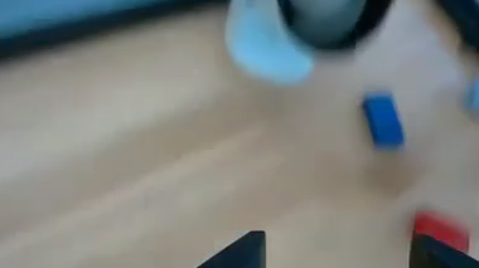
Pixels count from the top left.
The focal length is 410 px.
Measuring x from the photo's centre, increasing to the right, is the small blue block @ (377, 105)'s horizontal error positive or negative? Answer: Positive
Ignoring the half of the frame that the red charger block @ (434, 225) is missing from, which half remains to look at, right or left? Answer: Right
